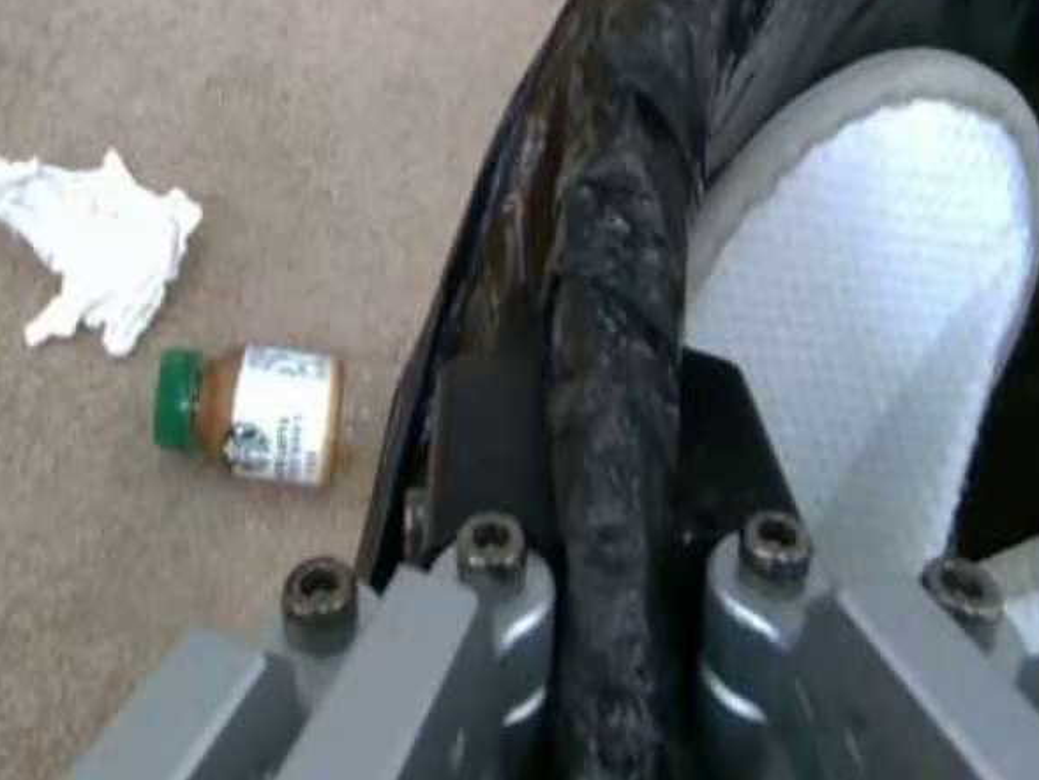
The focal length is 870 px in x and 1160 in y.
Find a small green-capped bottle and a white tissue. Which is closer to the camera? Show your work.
Small green-capped bottle: pixel (254, 412), depth: about 43.0 cm
White tissue: pixel (94, 242), depth: about 47.7 cm
Compare the depths: 43.0 < 47.7
Closer: small green-capped bottle
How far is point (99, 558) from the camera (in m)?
0.419
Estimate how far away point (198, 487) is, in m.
0.450
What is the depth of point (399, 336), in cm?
52.8
